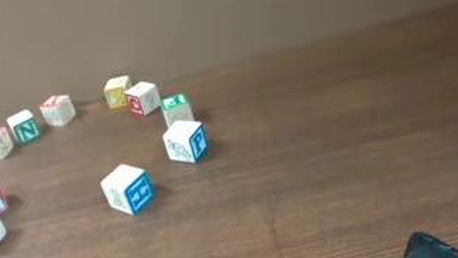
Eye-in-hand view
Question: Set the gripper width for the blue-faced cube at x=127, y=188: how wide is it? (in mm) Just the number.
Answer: 43

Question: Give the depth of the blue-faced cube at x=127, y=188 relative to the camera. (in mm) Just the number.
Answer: 390

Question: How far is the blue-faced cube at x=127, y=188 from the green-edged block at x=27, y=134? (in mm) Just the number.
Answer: 243

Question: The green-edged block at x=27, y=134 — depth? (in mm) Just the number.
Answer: 580

